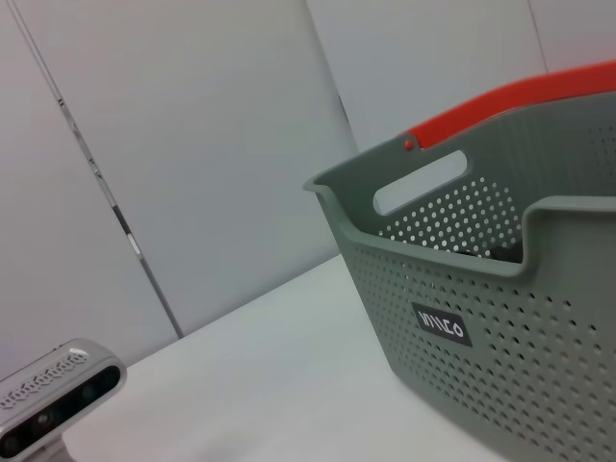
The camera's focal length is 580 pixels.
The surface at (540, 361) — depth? 0.298 meters
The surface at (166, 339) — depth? 0.871 meters
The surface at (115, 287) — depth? 0.835 meters
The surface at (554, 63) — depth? 0.554 meters
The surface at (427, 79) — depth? 0.718 meters
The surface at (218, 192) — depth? 0.867 meters
